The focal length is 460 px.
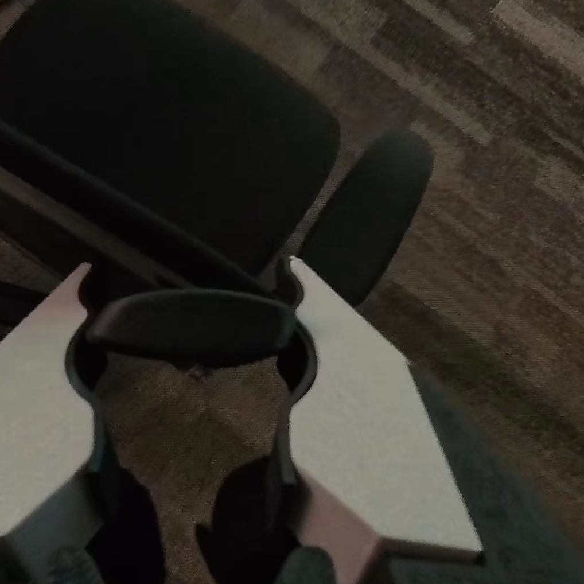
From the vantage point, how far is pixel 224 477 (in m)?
1.005

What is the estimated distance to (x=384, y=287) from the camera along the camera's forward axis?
125.9cm

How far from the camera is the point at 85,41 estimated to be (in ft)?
2.104

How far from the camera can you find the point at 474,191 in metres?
1.420

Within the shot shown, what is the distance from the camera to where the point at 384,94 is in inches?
55.37

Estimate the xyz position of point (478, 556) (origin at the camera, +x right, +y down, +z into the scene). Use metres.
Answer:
(0.023, 0.035, 0.065)

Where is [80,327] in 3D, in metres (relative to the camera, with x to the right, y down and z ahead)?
(-0.047, 0.008, 0.095)

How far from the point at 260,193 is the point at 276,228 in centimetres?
5.5

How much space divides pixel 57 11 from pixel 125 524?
2.348ft

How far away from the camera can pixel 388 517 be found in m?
0.068

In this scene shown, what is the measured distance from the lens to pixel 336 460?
7.5 centimetres

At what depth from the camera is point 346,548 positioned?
2.61 inches

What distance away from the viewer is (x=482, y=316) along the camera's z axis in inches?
52.34

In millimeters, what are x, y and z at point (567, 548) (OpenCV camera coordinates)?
(35, 34, 69)
